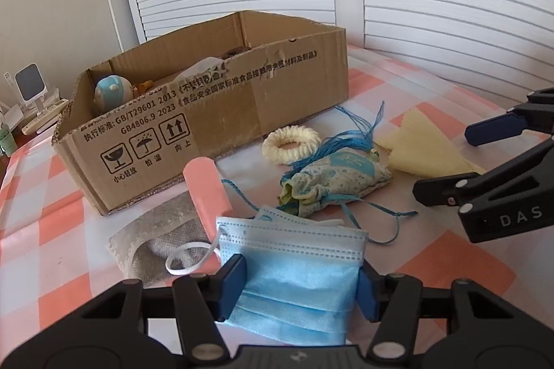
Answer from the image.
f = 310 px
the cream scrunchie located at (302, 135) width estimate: 4.7 cm
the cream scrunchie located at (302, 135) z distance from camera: 25.0 cm
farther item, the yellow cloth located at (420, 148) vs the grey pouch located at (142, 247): the yellow cloth
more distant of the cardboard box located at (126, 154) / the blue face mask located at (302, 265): the cardboard box
